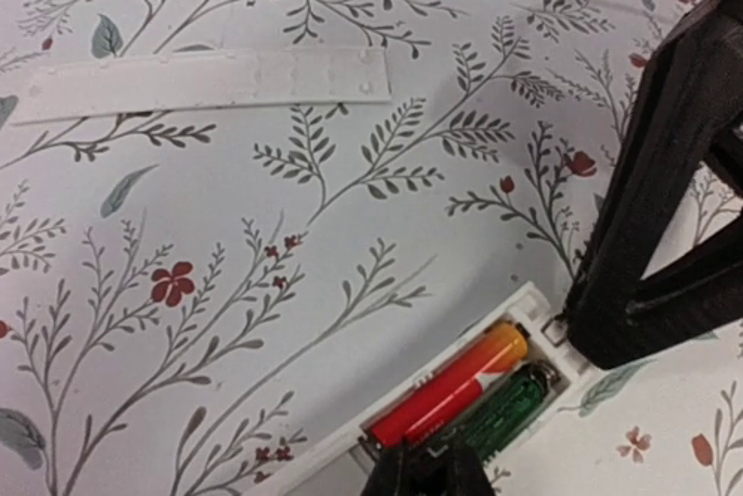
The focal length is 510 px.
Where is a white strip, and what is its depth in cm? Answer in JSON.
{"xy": [218, 79], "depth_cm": 17.3}
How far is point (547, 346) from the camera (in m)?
0.118
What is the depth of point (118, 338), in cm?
12.1
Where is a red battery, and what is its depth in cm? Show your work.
Position in the image: (437, 404)
Opposite edges: (438, 374), (467, 409)
Span in the image = sqrt((467 - 438)^2 + (409 - 374)^2) = 45 px
Actual span: about 1.0 cm
Distance from the camera = focal length * actual span / span in the image = 510 * 1.0 / 45 = 11.3 cm
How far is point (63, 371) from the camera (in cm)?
11.3
